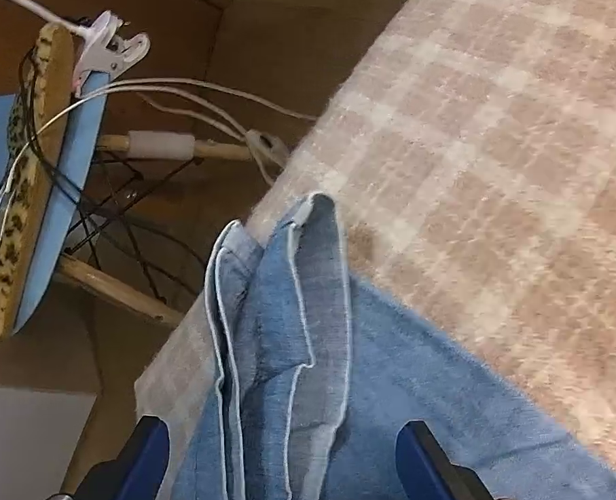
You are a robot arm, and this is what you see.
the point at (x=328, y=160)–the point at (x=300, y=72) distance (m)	0.732
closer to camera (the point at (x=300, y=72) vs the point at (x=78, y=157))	point at (x=78, y=157)
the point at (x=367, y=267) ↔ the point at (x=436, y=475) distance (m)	0.089
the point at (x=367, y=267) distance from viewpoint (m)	0.158
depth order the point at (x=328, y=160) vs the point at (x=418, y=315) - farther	point at (x=328, y=160)
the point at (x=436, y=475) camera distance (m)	0.080
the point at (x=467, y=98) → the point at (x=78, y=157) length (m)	0.392
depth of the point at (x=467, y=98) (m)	0.148
